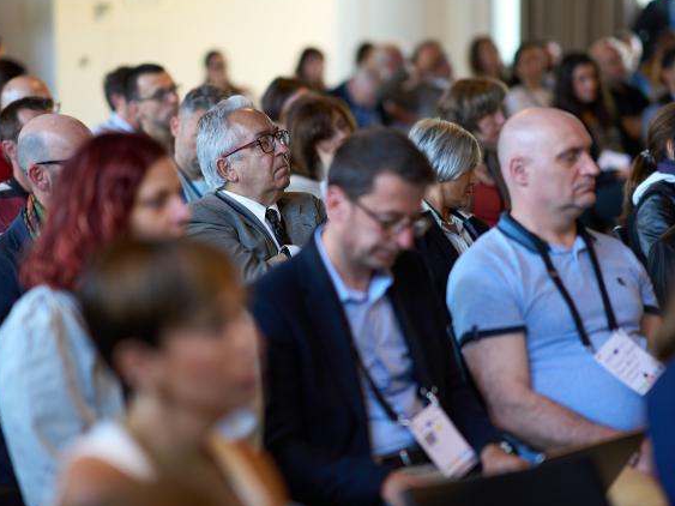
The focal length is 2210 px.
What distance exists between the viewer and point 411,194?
14.8 feet

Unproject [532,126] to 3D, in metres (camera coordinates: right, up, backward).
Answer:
(0.48, 0.31, -5.47)

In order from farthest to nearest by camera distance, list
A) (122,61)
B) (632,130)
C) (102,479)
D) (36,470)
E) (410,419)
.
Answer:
(122,61), (632,130), (410,419), (36,470), (102,479)

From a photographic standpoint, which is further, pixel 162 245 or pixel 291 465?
pixel 291 465

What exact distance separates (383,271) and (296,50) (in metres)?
16.7

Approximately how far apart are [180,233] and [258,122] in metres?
3.07

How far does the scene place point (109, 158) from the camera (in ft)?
13.0

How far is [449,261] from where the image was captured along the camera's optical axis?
255 inches

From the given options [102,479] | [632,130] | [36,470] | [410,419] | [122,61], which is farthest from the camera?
[122,61]

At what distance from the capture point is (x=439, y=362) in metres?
4.81

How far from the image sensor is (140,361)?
2891mm

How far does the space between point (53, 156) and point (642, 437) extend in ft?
6.24

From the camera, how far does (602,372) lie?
516 centimetres

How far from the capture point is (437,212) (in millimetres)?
6953

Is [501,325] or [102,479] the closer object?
[102,479]

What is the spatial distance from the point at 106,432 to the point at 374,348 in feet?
5.93

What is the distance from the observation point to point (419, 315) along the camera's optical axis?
15.7ft

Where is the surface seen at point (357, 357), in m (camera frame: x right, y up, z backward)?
(0.04, -0.22, -4.53)

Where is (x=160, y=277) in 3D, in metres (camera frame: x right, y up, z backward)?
(-0.23, -0.03, -2.83)

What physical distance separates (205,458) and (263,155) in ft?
13.2

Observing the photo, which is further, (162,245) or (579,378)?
(579,378)

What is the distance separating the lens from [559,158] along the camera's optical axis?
5.40 meters

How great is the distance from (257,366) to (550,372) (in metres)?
1.38
